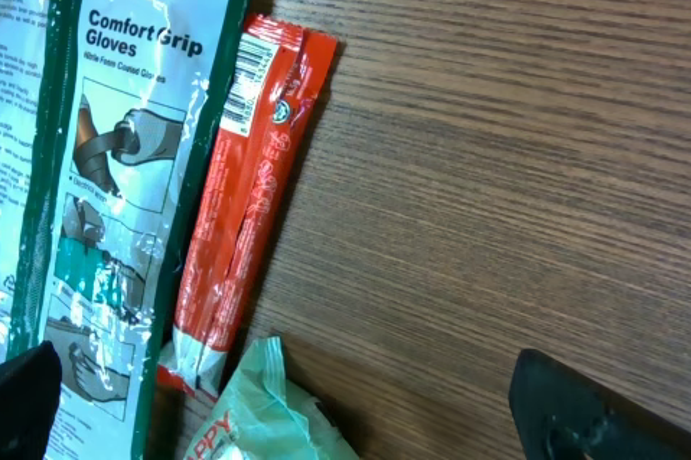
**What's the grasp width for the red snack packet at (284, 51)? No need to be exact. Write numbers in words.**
twenty-seven millimetres

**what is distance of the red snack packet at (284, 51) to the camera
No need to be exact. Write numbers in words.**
one hundred fifty-three millimetres

